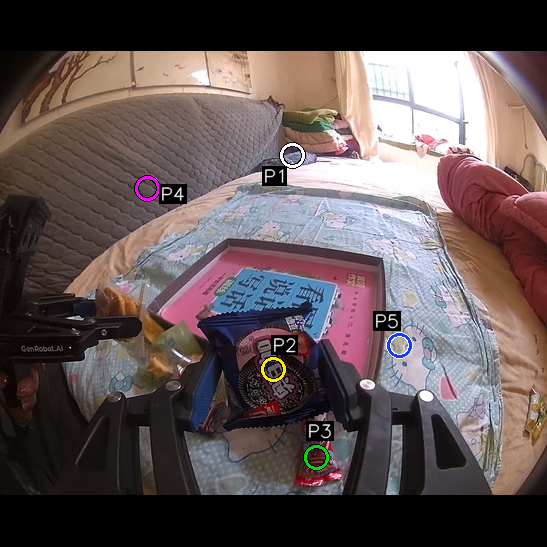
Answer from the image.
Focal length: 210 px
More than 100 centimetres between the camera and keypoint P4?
Nope.

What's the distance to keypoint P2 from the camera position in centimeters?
9.8 centimetres.

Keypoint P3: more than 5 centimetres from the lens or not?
Yep.

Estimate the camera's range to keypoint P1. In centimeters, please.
120.2 centimetres.

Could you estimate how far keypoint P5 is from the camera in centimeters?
21.8 centimetres.

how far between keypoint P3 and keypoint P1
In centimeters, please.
149.9 centimetres.

